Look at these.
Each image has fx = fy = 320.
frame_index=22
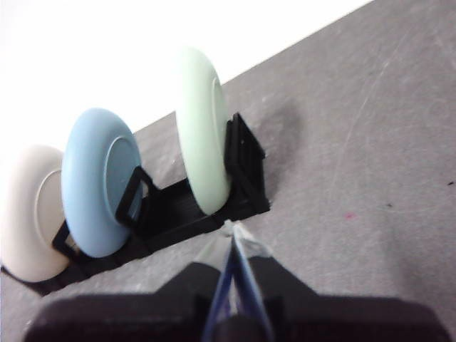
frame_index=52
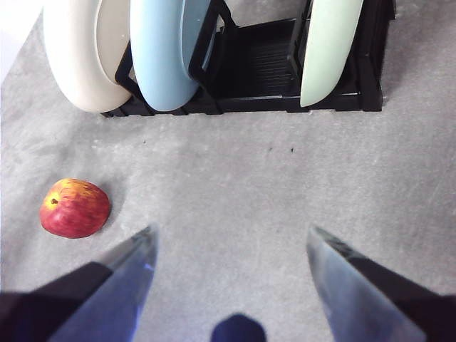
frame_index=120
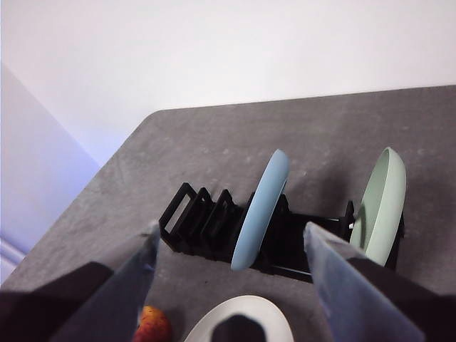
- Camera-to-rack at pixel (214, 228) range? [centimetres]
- 60.9 centimetres
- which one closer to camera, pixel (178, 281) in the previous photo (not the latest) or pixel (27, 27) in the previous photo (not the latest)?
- pixel (178, 281) in the previous photo (not the latest)
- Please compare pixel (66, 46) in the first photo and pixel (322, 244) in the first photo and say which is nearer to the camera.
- pixel (322, 244) in the first photo
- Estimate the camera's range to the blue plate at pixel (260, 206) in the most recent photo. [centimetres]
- 40.1 centimetres
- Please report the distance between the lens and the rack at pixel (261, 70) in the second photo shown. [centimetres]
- 38.4 centimetres
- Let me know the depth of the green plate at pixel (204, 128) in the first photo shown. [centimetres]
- 30.3 centimetres
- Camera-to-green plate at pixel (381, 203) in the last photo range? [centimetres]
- 32.4 centimetres
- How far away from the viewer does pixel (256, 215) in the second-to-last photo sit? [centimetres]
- 32.0 centimetres
